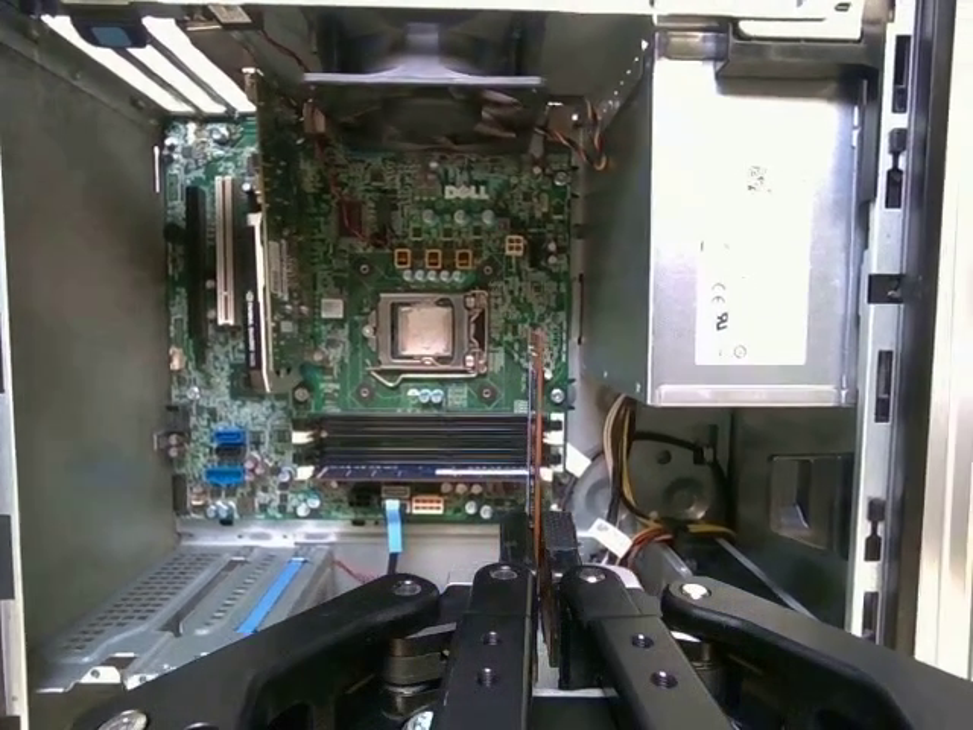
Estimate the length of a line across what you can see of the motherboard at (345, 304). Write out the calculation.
Actual size ≈ 24.4 cm
Opposite edges: (170, 302), (569, 308)
Size in pixels = sqrt((569 - 170)^2 + (308 - 302)^2) = 399 px
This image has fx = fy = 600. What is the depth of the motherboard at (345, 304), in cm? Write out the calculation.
Distance = focal length * actual size / size in pixels = 600 * 24.4 / 399 = 36.7 cm
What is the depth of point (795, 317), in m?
0.229
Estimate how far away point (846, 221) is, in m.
0.226
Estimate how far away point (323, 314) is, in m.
0.367
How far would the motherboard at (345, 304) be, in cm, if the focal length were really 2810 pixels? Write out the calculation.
Distance = focal length * actual size / size in pixels = 2810 * 24.4 / 399 = 171.8 cm
